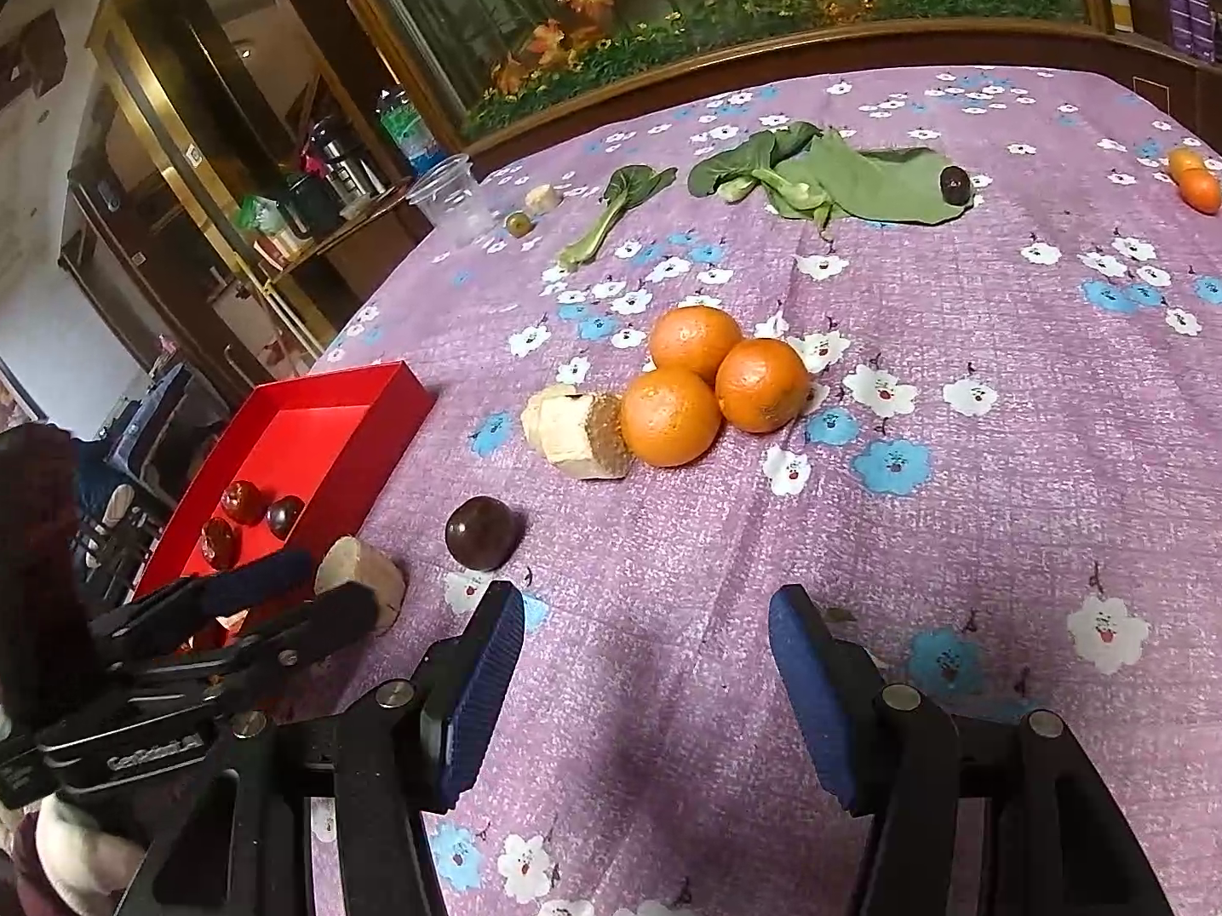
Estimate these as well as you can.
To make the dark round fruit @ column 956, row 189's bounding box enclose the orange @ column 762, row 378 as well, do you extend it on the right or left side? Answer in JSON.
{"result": "left"}
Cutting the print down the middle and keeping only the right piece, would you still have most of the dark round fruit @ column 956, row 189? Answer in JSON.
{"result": "yes"}
